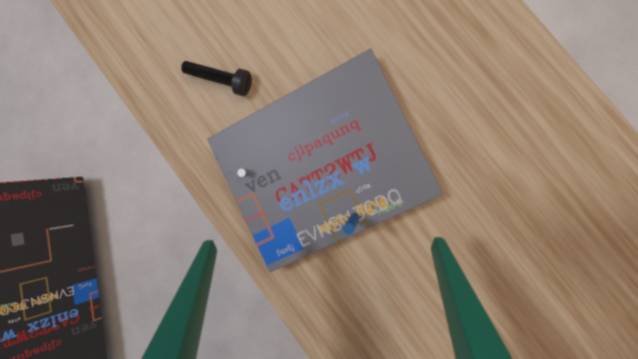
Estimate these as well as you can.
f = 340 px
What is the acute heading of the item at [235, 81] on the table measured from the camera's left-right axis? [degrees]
Approx. 17°.
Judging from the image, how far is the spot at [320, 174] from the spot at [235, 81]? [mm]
Approx. 71 millimetres.
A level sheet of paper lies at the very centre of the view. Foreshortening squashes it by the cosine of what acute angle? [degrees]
Approx. 11°.
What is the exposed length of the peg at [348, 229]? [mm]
Approx. 35 millimetres.
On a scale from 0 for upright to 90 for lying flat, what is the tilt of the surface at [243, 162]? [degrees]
Approx. 90°.
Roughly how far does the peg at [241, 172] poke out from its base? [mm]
Approx. 9 millimetres.
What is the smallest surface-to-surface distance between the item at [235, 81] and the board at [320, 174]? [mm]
Approx. 14 millimetres.
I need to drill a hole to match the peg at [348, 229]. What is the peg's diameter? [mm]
Approx. 5 millimetres.
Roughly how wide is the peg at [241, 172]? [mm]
Approx. 4 millimetres.
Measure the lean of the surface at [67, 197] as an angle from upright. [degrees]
Approx. 29°.
